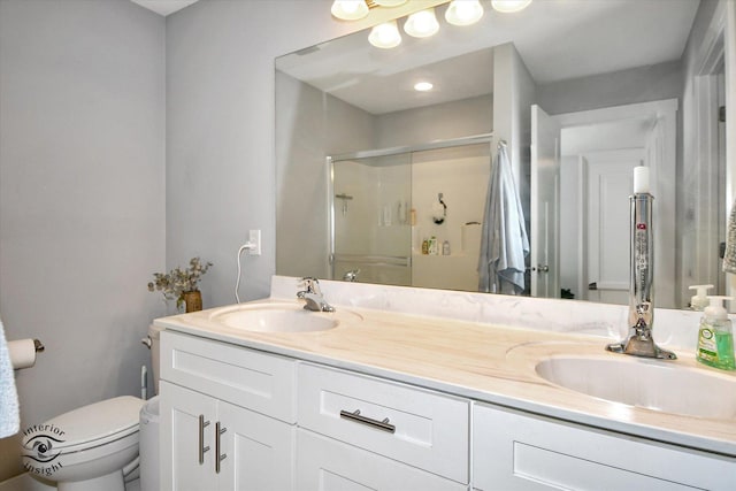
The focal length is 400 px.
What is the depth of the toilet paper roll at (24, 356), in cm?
147.5
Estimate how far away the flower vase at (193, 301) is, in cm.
187.8
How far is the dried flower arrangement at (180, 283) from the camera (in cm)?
190.7
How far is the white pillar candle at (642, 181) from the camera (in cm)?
91.7
